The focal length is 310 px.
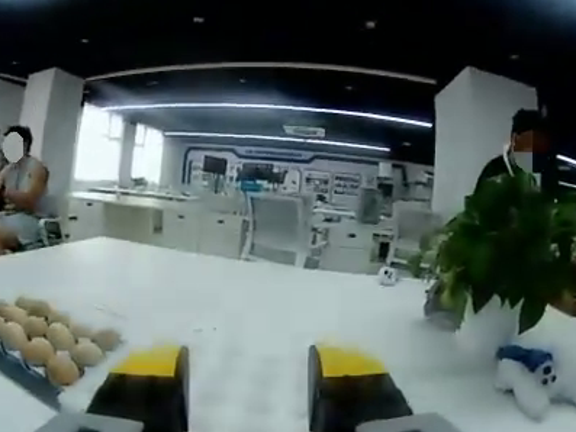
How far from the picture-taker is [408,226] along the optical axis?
2551 millimetres

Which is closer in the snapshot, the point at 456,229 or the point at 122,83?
the point at 456,229

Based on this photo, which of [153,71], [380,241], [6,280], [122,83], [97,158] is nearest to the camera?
[6,280]

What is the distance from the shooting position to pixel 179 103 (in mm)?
5033

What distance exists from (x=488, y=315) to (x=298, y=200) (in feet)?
5.34

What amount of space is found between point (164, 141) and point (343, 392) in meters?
6.22

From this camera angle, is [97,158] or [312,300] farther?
[97,158]

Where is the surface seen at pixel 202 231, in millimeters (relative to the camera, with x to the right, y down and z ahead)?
(-792, 146, 2761)

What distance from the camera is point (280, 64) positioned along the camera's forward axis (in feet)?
11.86

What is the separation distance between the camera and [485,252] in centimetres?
39.8

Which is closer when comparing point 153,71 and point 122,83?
point 153,71

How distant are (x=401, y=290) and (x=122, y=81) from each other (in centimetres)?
517.0

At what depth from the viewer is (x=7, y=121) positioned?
3.20 meters

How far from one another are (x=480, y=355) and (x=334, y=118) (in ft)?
16.82

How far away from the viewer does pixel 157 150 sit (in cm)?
551.1

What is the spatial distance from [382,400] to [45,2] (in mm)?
3584

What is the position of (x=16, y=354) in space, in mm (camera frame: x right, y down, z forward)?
(-319, 177, 230)

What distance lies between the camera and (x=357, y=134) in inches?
212.74

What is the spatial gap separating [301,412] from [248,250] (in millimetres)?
1969

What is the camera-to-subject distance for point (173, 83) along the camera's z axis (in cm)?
437.4

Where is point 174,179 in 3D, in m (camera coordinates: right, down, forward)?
(-2.171, -0.711, 5.570)

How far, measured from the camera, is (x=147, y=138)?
535.5cm

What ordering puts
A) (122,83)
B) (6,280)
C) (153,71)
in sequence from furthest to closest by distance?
1. (122,83)
2. (153,71)
3. (6,280)
